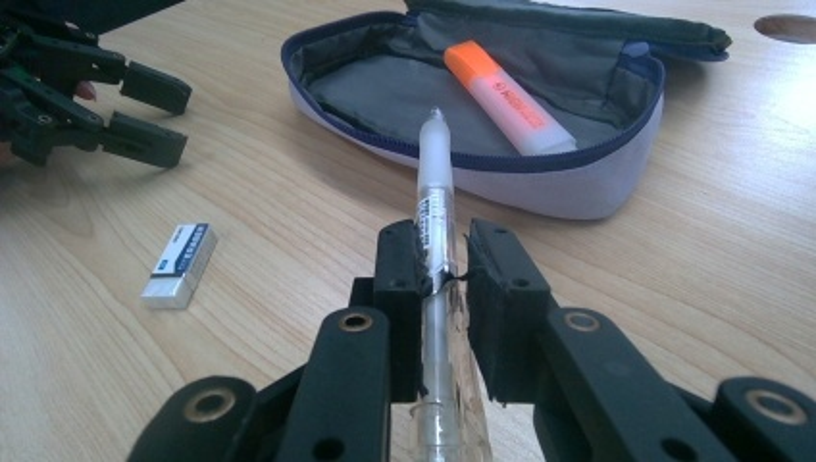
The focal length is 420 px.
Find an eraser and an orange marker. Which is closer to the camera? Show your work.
Eraser: at (172, 285), depth: about 18.5 cm
Orange marker: at (534, 129), depth: about 21.6 cm
Comparison: 18.5 < 21.6
Closer: eraser
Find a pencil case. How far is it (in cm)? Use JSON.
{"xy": [582, 54], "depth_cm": 24.8}
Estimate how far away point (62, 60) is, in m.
0.25
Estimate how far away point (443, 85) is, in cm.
28.1
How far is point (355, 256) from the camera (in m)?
0.20
